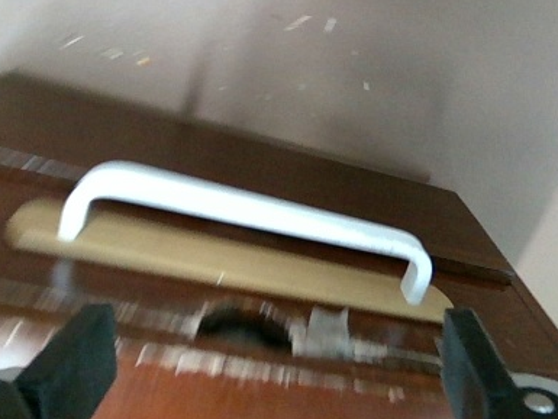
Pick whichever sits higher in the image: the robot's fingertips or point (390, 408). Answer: The robot's fingertips
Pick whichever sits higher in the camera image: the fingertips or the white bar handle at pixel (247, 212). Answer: The white bar handle at pixel (247, 212)
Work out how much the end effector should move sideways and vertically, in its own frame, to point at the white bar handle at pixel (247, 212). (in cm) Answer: Left by 1.2 centimetres and up by 2.2 centimetres
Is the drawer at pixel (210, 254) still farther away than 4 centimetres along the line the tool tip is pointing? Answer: Yes
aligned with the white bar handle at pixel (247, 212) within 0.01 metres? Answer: No
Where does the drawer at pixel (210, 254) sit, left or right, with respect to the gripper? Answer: Left
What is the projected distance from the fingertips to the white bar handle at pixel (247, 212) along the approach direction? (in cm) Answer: 7.1 centimetres
